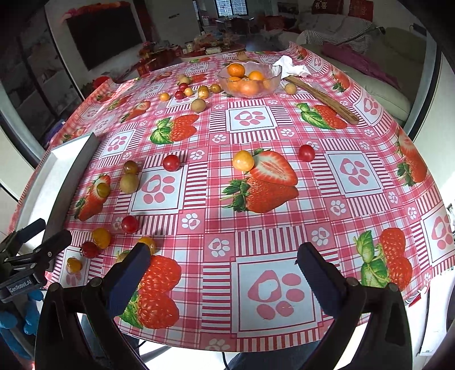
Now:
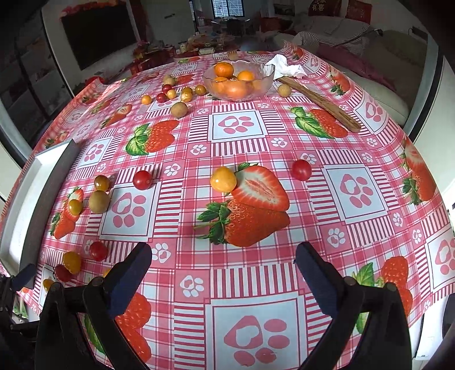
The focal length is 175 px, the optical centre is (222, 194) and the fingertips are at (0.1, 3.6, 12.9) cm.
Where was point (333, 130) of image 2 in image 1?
[334, 122]
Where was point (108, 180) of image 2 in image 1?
[136, 165]
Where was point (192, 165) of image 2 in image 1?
[215, 150]
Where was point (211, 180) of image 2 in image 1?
[233, 161]
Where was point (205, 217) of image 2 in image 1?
[228, 191]
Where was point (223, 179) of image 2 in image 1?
[243, 160]
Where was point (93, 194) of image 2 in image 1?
[124, 176]
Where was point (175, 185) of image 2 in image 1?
[201, 167]
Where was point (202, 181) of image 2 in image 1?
[225, 163]
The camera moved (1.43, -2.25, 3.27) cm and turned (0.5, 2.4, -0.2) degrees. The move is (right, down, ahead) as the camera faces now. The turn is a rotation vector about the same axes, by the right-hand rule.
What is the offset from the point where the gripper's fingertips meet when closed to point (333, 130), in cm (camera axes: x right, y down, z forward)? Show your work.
Same point in image 1: (334, 122)
Lens distortion: too large to triangulate
Estimated depth ~ 20.4 cm
Right of the camera ~ 16.0 cm
Down from the camera ~ -9.2 cm
From the fingertips = (right, down, depth) - fingertips = (16.0, -9.2, 20.4) - (0.1, 3.6, 12.9) = (15.9, -12.8, 7.5) cm
Would the fingertips close on that exact spot? no
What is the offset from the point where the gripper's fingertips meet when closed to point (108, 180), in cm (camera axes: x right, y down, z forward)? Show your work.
Same point in image 1: (136, 165)
Lens distortion: too large to triangulate
Estimated depth ~ 18.7 cm
Right of the camera ~ -14.4 cm
Down from the camera ~ -1.8 cm
From the fingertips = (right, down, depth) - fingertips = (-14.4, -1.8, 18.7) - (0.1, 3.6, 12.9) = (-14.5, -5.4, 5.8) cm
Would the fingertips close on that exact spot? no
